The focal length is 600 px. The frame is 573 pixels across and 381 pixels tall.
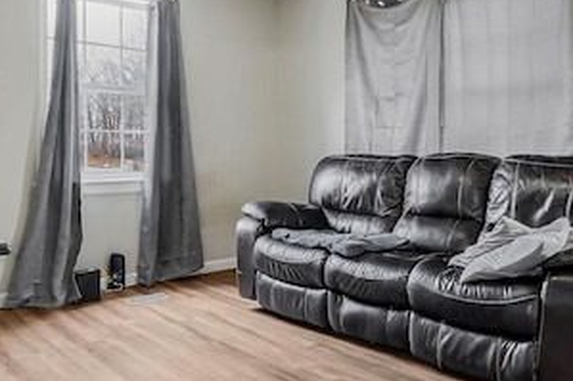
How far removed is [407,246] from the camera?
3.37 metres

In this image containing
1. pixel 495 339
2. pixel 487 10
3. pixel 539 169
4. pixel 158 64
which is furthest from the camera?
pixel 158 64

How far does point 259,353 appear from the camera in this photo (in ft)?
10.2

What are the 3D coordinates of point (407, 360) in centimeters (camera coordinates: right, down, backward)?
(59, 82, -296)

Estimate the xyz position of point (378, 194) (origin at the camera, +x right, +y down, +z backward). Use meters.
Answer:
(0.60, 0.02, -3.89)

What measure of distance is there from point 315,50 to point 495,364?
10.5 ft

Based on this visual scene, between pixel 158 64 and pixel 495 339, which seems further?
pixel 158 64

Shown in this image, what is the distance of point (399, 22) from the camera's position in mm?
4232

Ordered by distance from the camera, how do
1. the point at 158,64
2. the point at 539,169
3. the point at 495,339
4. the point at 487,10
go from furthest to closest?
the point at 158,64 > the point at 487,10 > the point at 539,169 > the point at 495,339

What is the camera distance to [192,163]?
4.82 meters

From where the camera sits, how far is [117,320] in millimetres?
3730

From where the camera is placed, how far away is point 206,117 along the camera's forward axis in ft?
16.5

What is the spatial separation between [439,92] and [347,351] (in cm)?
185

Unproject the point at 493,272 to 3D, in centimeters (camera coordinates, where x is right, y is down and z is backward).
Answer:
(87, 34, -253)

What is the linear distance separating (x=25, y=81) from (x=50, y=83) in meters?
0.16

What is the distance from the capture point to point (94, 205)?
4444 millimetres

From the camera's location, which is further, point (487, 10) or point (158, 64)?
point (158, 64)

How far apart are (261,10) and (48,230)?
2.65 m

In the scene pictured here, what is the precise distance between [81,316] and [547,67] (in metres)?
3.19

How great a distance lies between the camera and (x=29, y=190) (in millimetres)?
4101

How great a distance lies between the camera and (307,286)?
136 inches

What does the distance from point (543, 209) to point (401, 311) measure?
890mm

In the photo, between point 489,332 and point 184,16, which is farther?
point 184,16
